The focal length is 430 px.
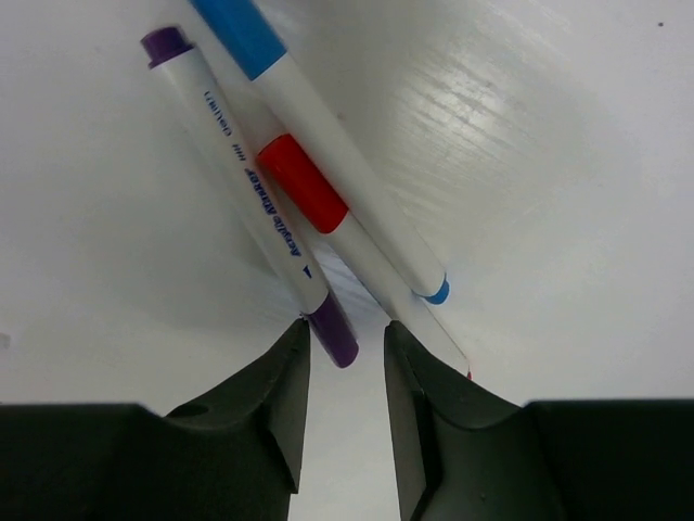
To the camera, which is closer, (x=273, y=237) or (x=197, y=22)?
(x=197, y=22)

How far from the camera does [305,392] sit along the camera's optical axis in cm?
13.2

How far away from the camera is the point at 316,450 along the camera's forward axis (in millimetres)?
208

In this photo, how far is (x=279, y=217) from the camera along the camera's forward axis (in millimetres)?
133

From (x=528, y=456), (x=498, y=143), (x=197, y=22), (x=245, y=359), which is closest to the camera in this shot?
(x=528, y=456)

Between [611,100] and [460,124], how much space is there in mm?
44

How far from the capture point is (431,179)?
0.441 ft

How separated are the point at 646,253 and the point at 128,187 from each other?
179mm

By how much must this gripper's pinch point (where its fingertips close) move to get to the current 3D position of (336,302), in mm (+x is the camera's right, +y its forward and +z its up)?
(-4, 10, 8)

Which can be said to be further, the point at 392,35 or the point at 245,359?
the point at 245,359

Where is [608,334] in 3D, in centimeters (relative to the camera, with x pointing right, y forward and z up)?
(10.5, 17.5, -2.8)

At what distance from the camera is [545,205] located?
14.1cm

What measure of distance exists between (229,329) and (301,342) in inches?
2.07

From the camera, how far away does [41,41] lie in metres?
0.11

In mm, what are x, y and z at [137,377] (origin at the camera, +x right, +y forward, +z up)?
(-91, 176, -46)

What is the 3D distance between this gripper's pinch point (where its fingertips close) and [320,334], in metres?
0.01

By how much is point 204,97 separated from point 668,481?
12.3cm

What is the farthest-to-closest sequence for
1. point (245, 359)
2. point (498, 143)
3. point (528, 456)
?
point (245, 359)
point (498, 143)
point (528, 456)

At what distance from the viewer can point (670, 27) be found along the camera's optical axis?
114 millimetres

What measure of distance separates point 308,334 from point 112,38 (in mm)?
98

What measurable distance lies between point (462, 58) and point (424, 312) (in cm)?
8.7

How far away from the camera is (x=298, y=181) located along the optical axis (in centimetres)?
12.6

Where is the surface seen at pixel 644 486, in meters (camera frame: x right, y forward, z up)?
(0.021, 0.030, -0.016)

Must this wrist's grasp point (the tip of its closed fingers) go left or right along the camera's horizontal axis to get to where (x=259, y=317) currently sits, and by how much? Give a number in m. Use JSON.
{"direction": "left", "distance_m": 0.033}

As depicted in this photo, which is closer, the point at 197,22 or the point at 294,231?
the point at 197,22

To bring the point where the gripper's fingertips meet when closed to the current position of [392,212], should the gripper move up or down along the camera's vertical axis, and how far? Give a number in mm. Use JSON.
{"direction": "up", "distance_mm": 39}

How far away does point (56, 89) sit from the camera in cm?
11.5
